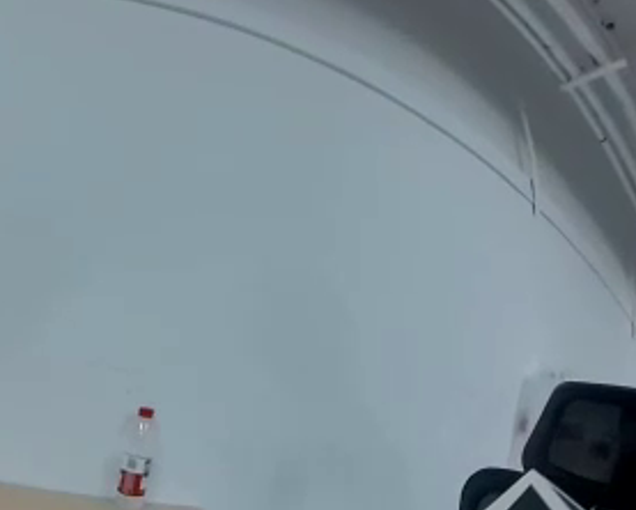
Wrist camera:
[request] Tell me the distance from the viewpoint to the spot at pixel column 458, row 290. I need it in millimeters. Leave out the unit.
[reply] 1366
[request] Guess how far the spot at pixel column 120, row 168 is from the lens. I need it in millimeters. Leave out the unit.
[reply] 751
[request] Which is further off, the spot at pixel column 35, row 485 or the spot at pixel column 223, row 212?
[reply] spot at pixel column 223, row 212
